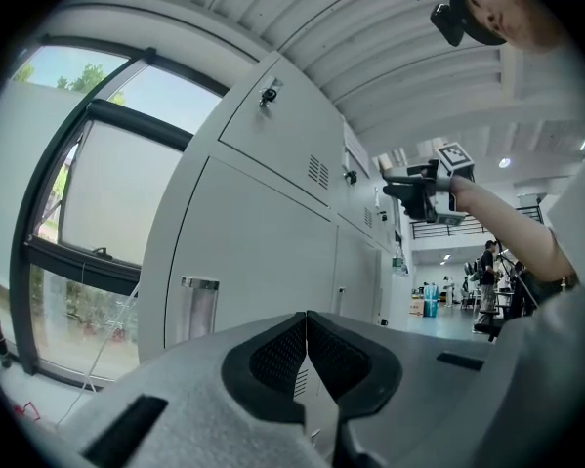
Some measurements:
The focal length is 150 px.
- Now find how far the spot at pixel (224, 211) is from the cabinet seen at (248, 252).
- Approximately 6.1 centimetres.
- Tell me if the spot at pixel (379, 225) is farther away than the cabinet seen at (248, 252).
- Yes.
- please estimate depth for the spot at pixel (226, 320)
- Approximately 15.8 centimetres.
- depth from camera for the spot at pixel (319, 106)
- Approximately 37.4 centimetres.
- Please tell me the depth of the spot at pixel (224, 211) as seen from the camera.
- Approximately 17.6 centimetres.
